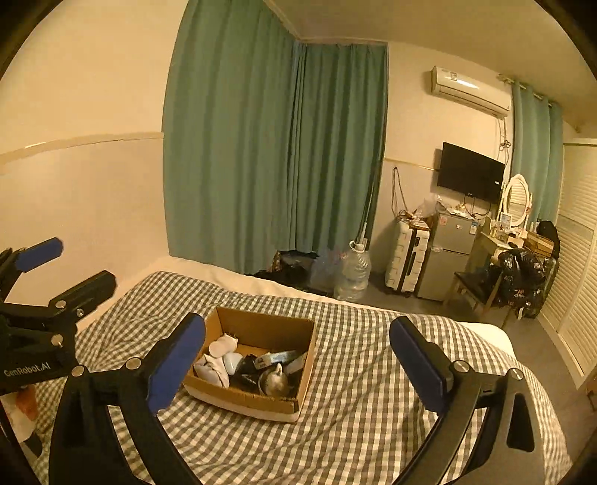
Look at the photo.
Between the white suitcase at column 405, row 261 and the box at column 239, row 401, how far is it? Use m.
It's about 1.81m.
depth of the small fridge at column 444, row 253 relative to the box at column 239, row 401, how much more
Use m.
Looks like 1.39m.
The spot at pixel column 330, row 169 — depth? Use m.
About 2.19m.
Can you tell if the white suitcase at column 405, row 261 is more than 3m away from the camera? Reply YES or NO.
NO.
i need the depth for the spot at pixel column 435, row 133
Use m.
About 1.71m from the camera.
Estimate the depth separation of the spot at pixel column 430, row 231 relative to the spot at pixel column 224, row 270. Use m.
Just about 0.84m.
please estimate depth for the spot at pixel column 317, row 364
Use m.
About 0.46m from the camera.
